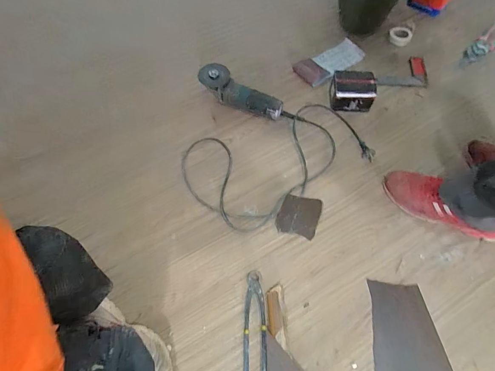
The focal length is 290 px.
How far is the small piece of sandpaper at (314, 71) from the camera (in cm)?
97.1
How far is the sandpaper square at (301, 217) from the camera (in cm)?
75.1
